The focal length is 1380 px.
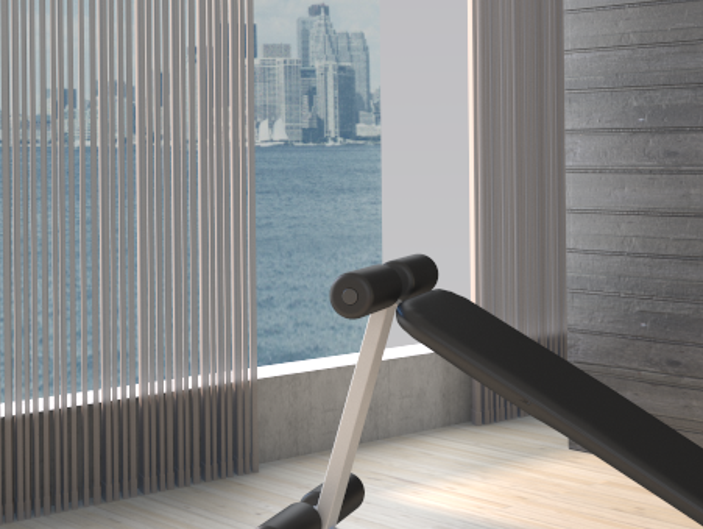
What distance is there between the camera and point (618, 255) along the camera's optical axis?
4230mm

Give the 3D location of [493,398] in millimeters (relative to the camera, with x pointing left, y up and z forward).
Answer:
(-500, -468, 4901)

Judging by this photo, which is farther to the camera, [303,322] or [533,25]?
[303,322]

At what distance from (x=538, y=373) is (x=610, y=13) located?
2009mm

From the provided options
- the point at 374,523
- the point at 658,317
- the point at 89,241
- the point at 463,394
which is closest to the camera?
the point at 374,523

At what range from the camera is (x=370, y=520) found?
12.0 feet

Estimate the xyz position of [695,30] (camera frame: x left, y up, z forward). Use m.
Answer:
(-1.00, 0.68, 3.94)

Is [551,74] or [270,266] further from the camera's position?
[270,266]

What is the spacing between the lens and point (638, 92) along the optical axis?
4.12m

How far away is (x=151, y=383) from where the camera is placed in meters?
3.96

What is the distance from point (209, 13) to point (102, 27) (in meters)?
0.36

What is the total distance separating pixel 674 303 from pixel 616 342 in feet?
0.84

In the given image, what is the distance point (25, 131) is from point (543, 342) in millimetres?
2153

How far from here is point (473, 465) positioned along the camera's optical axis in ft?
13.9

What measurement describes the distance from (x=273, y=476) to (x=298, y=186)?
29.6 m

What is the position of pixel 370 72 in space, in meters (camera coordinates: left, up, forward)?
(-0.46, 4.71, 33.73)

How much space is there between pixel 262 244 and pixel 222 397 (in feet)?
97.0

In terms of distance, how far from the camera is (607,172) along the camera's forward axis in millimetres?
4237

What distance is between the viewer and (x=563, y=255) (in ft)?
16.6

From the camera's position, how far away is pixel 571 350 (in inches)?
173

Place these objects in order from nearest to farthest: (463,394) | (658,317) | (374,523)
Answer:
(374,523) → (658,317) → (463,394)

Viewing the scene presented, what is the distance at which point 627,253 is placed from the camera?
420 cm

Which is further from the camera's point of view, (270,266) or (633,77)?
(270,266)
